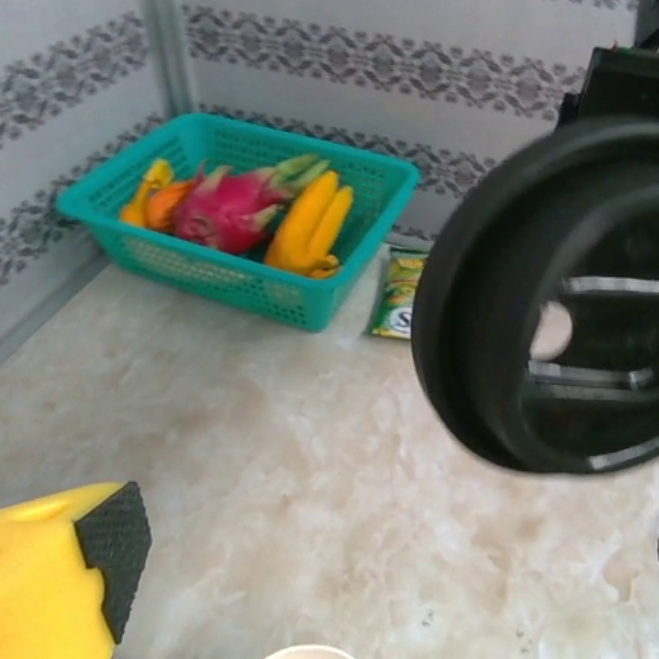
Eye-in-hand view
Prompt: In a straight line, how far is the black lid from the fingertips? Round it.
Response: 6 centimeters

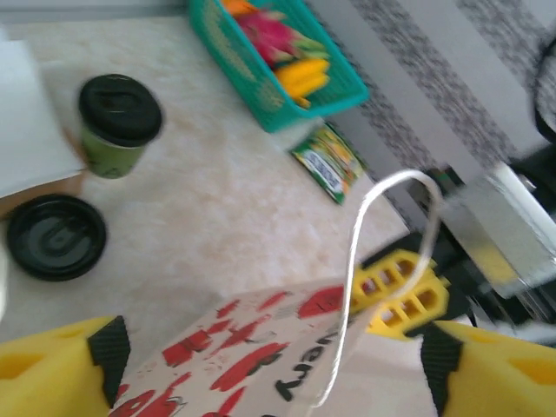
Prompt: In a straight line, how far is the loose black lid from the fingertips? Round it.
Response: 35 centimeters

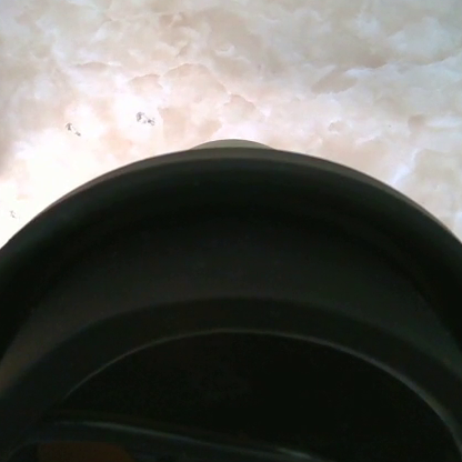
Prompt: In a straight line, how far is the black lid from the fingertips? Round it.
Response: 5 centimeters

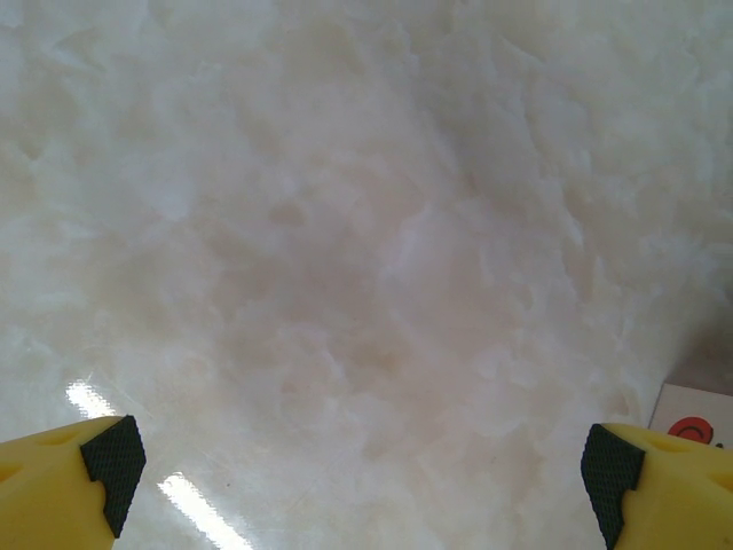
Prompt: In a straight line, how far is the bag at [693, 417] from the fingertips? Round it.
Response: 17 centimeters

